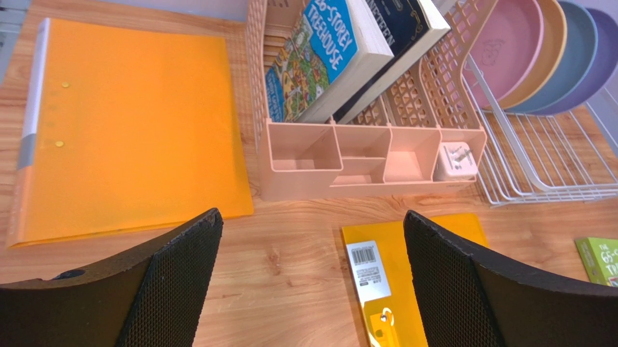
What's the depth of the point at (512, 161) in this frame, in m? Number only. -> 0.584
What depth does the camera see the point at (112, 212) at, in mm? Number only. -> 345
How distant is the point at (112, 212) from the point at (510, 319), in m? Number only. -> 0.384
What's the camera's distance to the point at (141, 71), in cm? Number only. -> 44.0
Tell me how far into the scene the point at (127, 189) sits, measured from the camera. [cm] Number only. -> 36.2
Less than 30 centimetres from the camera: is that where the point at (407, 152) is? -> No
